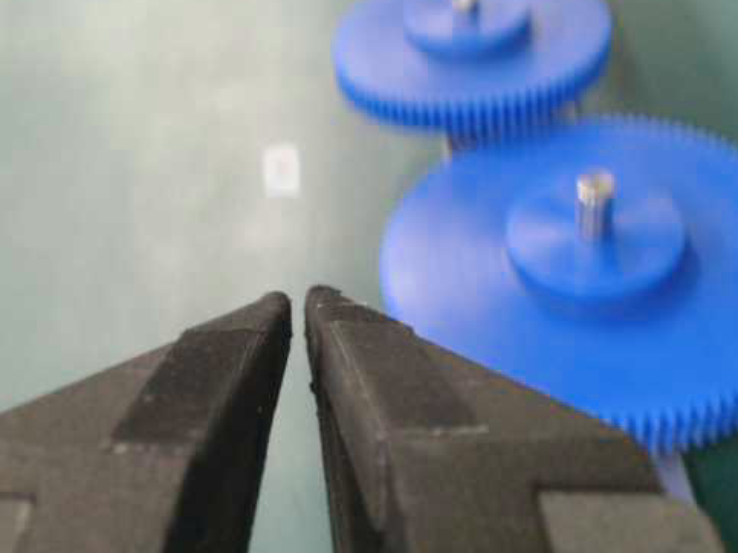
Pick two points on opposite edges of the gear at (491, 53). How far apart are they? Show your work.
Physical size ≈ 11.5 cm
Edges: (336, 70), (608, 42)
Size in the image = √((608 - 336)² + (70 - 42)²) = 273 px
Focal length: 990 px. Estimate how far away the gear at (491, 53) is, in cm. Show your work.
Distance = focal length × physical size / size in the image = 990 × 11.5 / 273 = 41.7 cm
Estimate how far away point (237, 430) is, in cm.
11.7
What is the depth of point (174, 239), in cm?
48.0
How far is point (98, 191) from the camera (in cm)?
51.6
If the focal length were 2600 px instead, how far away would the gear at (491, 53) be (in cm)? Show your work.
Distance = focal length × physical size / size in the image = 2600 × 11.5 / 273 = 109.5 cm
